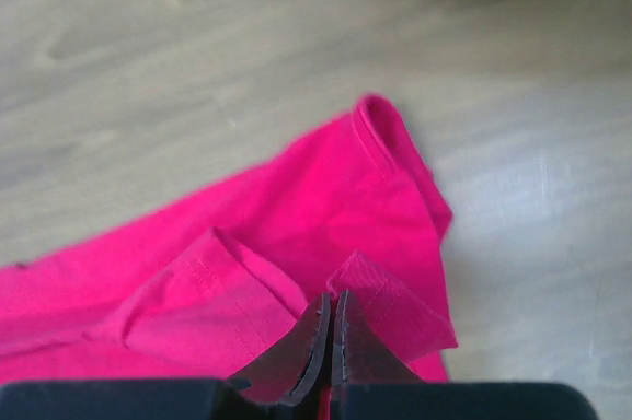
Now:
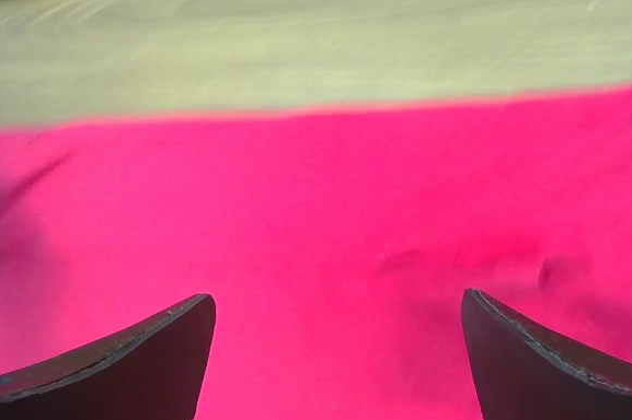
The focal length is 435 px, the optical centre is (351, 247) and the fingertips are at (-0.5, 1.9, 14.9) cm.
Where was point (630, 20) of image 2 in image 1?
[262, 130]
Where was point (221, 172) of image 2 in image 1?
out of view
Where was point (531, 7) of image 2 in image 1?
[192, 137]
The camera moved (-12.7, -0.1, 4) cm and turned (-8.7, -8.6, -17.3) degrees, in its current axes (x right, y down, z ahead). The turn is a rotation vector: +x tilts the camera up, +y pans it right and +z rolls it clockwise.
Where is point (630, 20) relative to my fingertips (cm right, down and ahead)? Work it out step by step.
In image 1: (262, 130)
Lens distortion: small
Without the rotation = (262, 130) rotated by (8.7, 8.6, 17.3) degrees = (375, 46)
Disparity in x = 375 - 630 = -255 px
Pixels from centre = 375 - 351 = 24 px
Depth = (focal length × move right - pixels from centre × move ahead) / disparity = (435 × (-12.7) - 24 × 4) / (-255) = (-5524.5 - 96) / (-255) = -5620.5 / (-255) = 22.0 cm
Right of the camera ≈ 14.3 cm
Down from the camera ≈ -11.7 cm
From the fingertips = (right, down, depth) - fingertips = (14.3, -11.7, 22.0) - (-0.5, 1.9, 14.9) = (14.8, -13.6, 7.1) cm
Between the fingers? no
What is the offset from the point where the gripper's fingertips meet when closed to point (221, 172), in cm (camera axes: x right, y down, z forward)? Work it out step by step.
In image 1: out of view, so can't triangulate
Estimated depth ≈ 30.5 cm
Right of the camera = (x - centre x) × depth / focal length = (221 - 351) × 30.5 / 435 = -9.1 cm
Down from the camera = (y - centre y) × depth / focal length = (172 - 247) × 30.5 / 435 = -5.3 cm
From the fingertips = (right, down, depth) - fingertips = (-9.1, -5.3, 30.5) - (-0.5, 1.9, 14.9) = (-8.6, -7.2, 15.6) cm
Between the fingers? no
